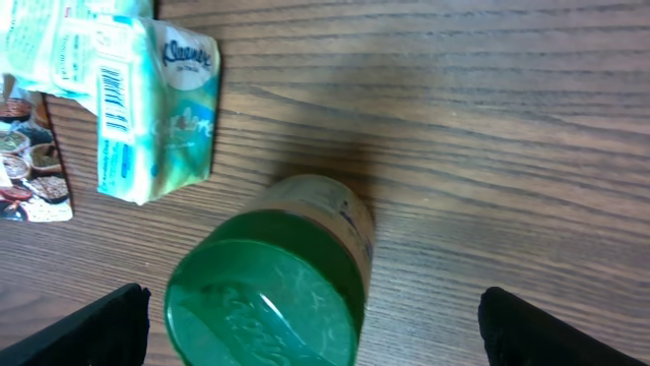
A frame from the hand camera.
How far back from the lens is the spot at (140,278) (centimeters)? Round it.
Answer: 22 cm
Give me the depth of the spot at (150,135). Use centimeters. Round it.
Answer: 14 cm
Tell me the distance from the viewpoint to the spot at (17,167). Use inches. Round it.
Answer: 8 in
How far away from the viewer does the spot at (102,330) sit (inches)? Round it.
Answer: 3 in
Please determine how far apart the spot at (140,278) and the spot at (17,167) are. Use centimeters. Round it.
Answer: 10 cm
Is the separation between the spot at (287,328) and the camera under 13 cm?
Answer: yes
